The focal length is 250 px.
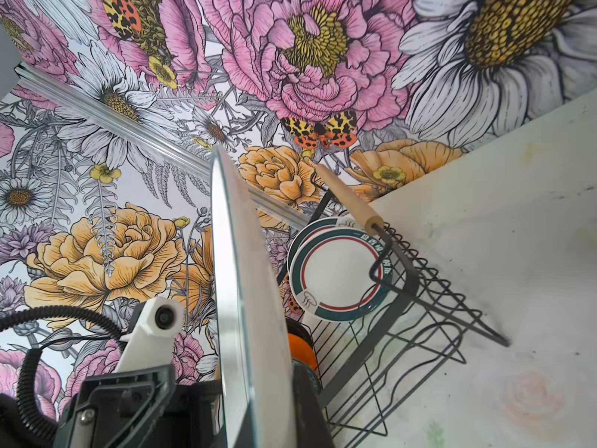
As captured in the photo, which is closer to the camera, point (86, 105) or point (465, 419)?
point (465, 419)

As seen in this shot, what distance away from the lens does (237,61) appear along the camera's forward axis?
0.445 m

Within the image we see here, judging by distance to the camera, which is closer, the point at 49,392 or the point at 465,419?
the point at 465,419

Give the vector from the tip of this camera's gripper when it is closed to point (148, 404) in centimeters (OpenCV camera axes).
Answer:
(-7.6, 3.9, 3.8)

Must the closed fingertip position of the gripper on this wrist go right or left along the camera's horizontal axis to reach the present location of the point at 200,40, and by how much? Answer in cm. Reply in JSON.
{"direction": "left", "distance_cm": 16.2}

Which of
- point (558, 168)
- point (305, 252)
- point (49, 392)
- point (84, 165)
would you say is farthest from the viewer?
point (84, 165)

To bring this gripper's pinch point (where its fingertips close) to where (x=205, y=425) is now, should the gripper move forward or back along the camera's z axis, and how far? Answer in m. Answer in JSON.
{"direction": "forward", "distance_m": 0.097}

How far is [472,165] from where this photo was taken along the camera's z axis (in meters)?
0.417

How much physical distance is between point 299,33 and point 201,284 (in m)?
0.597

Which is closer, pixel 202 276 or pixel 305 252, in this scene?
pixel 305 252

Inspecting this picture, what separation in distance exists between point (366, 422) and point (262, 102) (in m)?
0.548

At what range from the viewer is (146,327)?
21.0 centimetres

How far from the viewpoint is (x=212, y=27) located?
407mm

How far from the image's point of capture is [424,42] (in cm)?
33.5

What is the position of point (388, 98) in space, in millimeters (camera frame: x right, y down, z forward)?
(139, -182, 412)

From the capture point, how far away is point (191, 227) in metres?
0.722

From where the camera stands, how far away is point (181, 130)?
66.8 centimetres

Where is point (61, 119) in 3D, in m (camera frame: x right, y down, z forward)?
(-0.646, -0.266, 0.654)

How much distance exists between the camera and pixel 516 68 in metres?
0.329

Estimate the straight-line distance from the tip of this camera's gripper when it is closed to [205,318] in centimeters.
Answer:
66.9

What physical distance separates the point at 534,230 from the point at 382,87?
263 mm

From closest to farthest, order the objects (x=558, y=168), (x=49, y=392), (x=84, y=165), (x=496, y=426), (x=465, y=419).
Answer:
(x=496, y=426), (x=465, y=419), (x=558, y=168), (x=49, y=392), (x=84, y=165)

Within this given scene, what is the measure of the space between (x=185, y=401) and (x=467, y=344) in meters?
0.312

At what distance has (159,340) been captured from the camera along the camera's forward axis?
0.217m

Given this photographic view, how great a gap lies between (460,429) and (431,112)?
392 mm

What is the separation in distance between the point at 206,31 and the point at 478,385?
588 mm

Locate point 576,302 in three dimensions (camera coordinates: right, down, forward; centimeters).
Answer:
(25.1, 6.6, 24.1)
